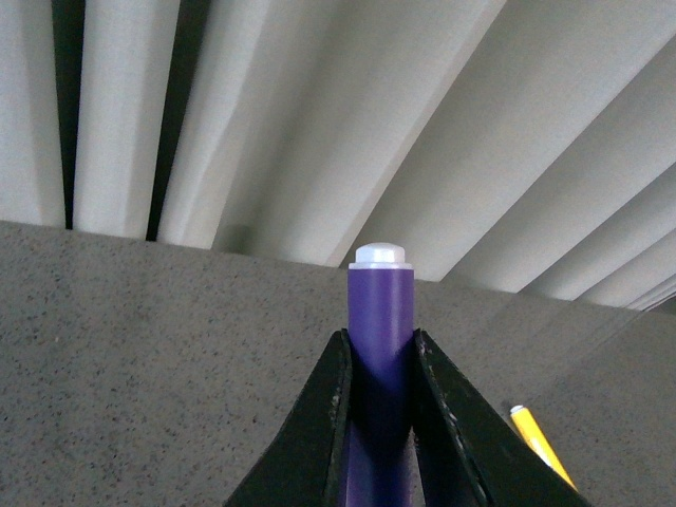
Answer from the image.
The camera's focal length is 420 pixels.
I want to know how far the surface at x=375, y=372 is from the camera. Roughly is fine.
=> 9 cm
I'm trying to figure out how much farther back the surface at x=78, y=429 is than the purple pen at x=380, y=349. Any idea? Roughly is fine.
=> 14 cm
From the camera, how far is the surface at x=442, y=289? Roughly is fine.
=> 48 cm
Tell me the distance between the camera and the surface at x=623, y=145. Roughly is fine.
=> 40 cm
